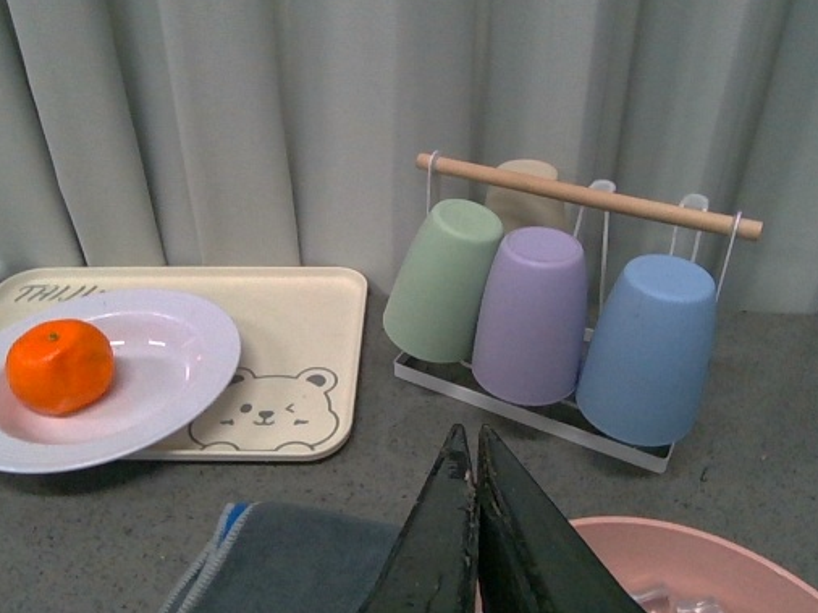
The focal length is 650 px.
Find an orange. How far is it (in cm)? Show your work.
Position in the image: (62, 361)
Edge pixels: (39, 324), (81, 408)
Size in the image = √((81 - 39)² + (408 - 324)²) = 94 px
True size ≈ 7.2 cm
Depth = focal length × true size / size in the image = 650 × 7.2 / 94 = 49.8 cm
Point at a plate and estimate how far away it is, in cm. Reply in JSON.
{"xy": [177, 342], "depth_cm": 56.9}
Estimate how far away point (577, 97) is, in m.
0.550
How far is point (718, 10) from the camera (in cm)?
51.4
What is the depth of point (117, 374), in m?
0.543
